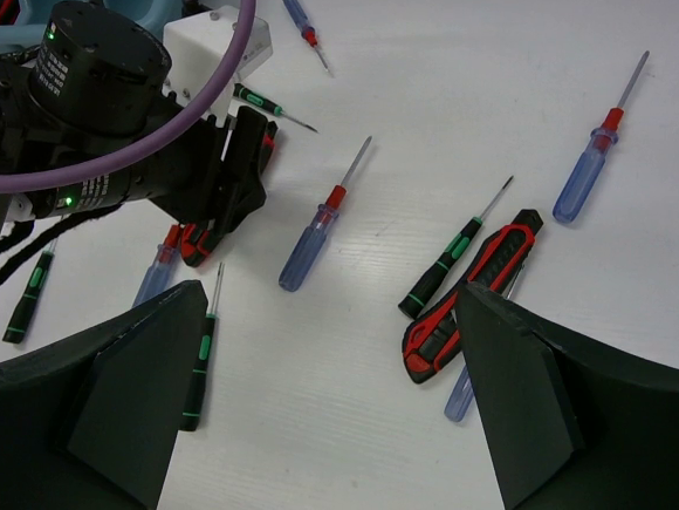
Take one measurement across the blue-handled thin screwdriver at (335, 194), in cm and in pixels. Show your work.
Physical size: about 15.5 cm
Endpoints: (286, 288), (367, 137)
Size in the image = sqrt((367 - 286)^2 + (288 - 137)^2) = 171 px
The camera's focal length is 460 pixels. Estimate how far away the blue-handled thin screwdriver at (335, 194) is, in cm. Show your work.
Distance from the camera = focal length * physical size / size in the image = 460 * 15.5 / 171 = 41.7 cm
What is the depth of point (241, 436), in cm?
37.4
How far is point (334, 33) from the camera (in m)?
0.486
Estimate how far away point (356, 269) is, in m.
0.395
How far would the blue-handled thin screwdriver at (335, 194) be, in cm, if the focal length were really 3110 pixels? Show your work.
Distance from the camera = focal length * physical size / size in the image = 3110 * 15.5 / 171 = 281.9 cm
